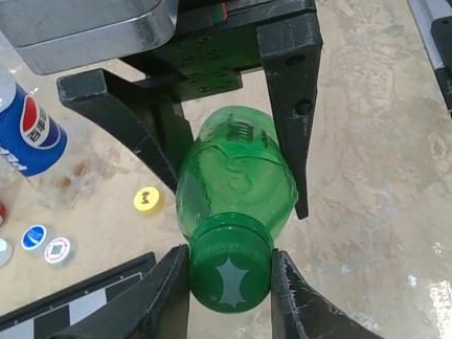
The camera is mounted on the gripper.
Assuming the yellow cap seen at (x=149, y=201) and the green bottle seen at (x=238, y=190) were identical in real size, which would cover more pixels, the green bottle seen at (x=238, y=190) or the yellow cap seen at (x=149, y=201)?
the green bottle

If x runs from the photo's left edge rightward, is the green bottle seen at (x=238, y=190)'s x minus the yellow cap seen at (x=149, y=201)'s x negative?
no

Suppose a calibration error shifted a marker from the yellow cap seen at (x=149, y=201) to the green bottle seen at (x=238, y=190). In which direction is the shift, right or left?
right

Does `assert z(the green bottle seen at (x=238, y=190)) <= z(the yellow cap seen at (x=149, y=201))` pass, with z the distance along the camera's optical axis?
yes

